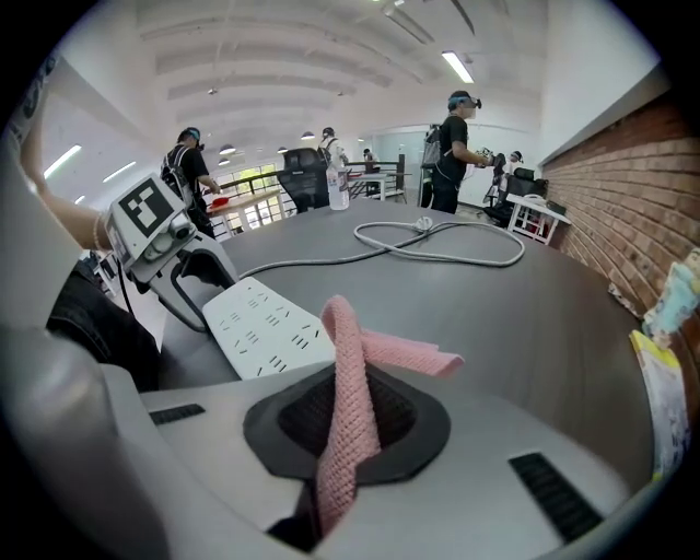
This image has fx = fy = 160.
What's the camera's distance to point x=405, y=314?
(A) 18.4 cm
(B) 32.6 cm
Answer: A
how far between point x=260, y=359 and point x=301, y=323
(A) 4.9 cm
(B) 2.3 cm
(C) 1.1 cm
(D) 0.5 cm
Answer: A
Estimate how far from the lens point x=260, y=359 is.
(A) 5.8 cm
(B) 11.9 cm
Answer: B
